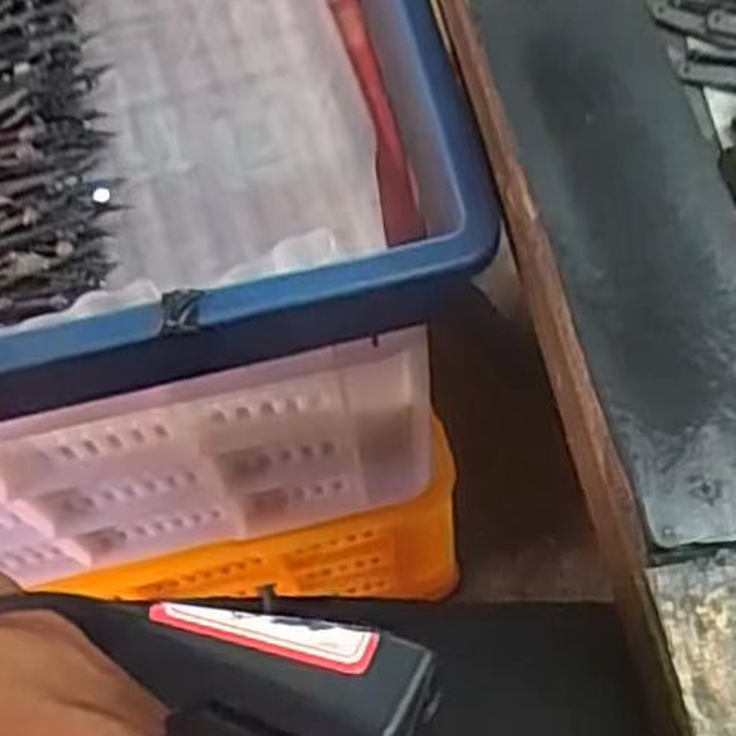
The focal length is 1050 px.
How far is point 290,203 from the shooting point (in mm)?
484

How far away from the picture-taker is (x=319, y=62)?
1.695 ft

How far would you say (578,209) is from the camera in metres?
0.346

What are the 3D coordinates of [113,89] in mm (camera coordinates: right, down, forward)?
(-120, -131, 513)

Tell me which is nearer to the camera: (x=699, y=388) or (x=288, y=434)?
(x=699, y=388)

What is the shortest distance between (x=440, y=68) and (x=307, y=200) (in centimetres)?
8.4

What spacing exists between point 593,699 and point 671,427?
0.516ft

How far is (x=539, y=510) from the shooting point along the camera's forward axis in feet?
3.024

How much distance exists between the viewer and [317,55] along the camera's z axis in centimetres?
52.0

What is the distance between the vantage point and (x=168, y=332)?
390 mm

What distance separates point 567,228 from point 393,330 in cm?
13.0

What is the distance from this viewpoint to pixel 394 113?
49.3 centimetres

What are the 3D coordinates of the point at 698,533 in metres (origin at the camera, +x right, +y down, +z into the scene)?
(0.094, 0.047, 0.295)

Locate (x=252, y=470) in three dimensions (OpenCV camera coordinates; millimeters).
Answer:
(-69, 61, 627)

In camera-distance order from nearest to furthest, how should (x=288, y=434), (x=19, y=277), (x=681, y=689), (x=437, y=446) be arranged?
1. (x=681, y=689)
2. (x=19, y=277)
3. (x=288, y=434)
4. (x=437, y=446)

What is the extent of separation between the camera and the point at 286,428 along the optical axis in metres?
0.579

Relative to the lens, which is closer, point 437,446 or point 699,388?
point 699,388

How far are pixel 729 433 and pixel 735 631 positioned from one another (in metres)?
0.058

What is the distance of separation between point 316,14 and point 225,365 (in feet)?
0.639

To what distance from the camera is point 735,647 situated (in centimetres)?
29.2

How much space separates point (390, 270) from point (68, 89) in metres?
0.197

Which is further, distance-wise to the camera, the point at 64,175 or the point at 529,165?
the point at 64,175

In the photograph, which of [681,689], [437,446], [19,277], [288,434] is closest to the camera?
[681,689]
